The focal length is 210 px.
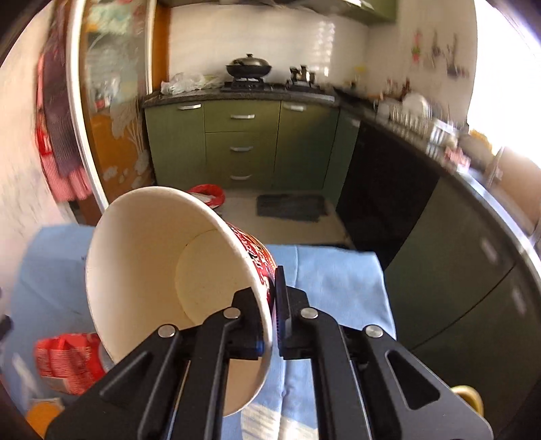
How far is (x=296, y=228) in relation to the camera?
138.5cm

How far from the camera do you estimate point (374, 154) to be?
2.953 feet

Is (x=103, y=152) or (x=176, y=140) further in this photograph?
(x=176, y=140)

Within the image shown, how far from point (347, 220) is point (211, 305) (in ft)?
4.009

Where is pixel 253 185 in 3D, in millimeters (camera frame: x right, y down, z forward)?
(-111, -264, 1511)

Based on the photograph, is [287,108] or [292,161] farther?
[292,161]

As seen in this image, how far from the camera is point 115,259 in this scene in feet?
0.380

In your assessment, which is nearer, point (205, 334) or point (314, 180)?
point (205, 334)

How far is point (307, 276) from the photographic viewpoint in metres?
0.240

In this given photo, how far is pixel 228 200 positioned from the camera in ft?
5.055

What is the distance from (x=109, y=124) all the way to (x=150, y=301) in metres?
1.064

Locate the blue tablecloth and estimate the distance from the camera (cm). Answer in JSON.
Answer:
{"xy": [338, 281], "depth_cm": 23.7}

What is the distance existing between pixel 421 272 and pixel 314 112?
1106 mm

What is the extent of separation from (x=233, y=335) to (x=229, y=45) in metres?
1.867

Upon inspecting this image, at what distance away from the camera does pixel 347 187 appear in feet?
4.003

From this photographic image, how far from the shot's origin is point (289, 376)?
16.5 cm

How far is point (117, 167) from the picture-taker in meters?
0.861

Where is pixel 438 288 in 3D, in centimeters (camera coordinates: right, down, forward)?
(59.5, 23.5, 51.6)

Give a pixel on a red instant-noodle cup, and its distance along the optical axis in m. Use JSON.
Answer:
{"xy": [142, 271], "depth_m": 0.132}
